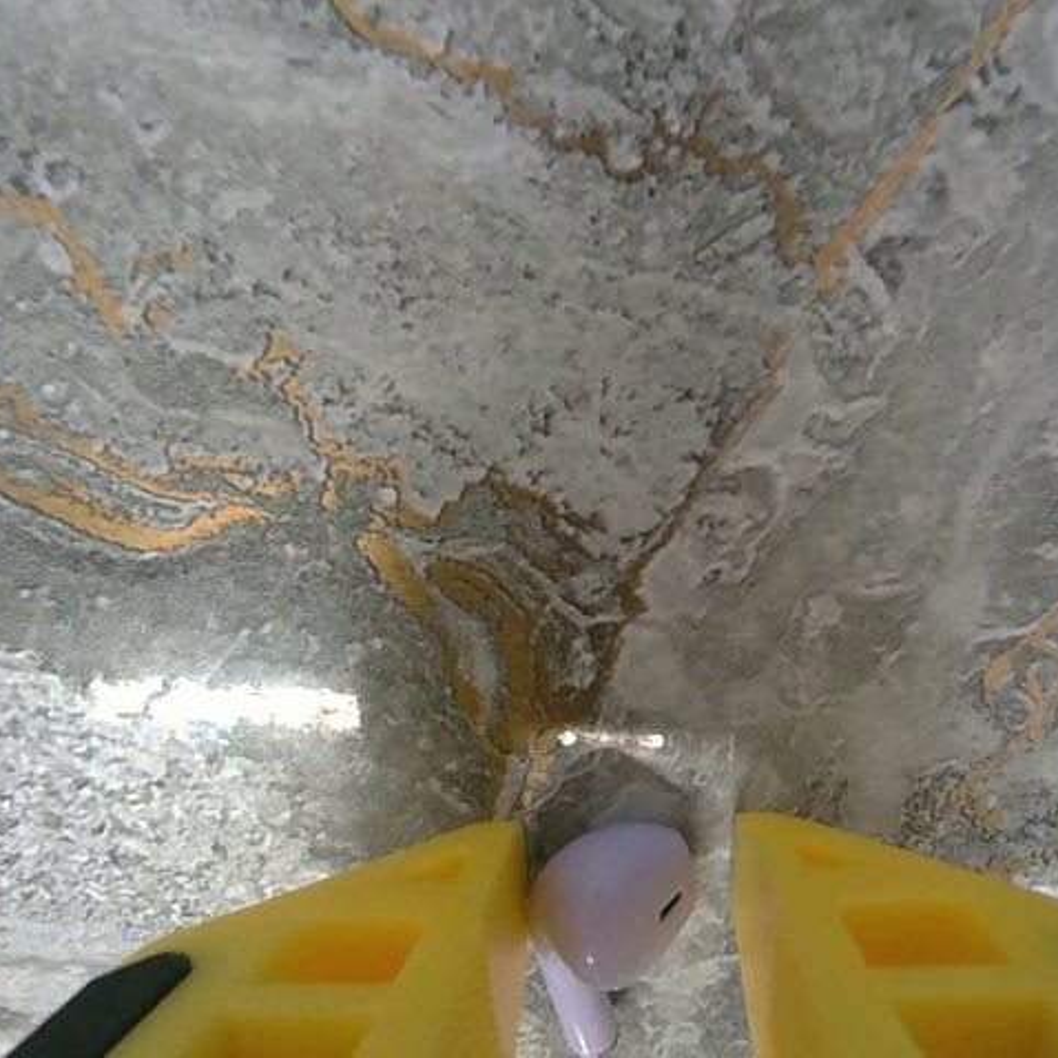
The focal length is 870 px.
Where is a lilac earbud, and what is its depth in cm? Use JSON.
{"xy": [609, 901], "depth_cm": 8.2}
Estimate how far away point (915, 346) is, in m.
0.07
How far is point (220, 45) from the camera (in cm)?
6.5
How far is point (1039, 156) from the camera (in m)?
0.07
